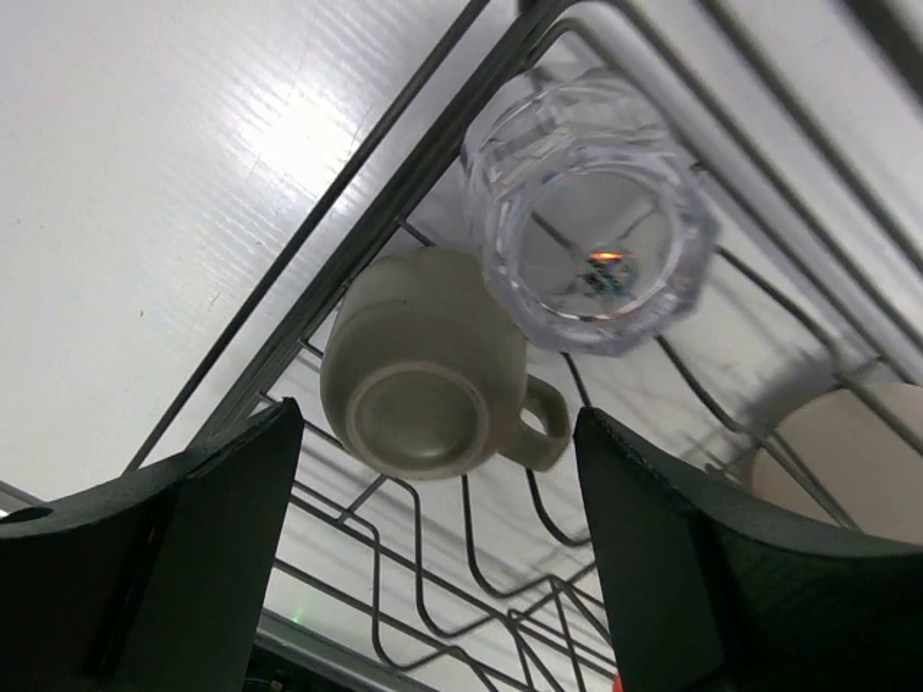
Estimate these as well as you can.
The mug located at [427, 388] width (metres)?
around 0.059 m
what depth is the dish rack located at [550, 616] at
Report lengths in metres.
around 0.321 m
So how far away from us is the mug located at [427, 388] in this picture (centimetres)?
around 15.1 cm
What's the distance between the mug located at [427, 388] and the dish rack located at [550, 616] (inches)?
around 9.1 in
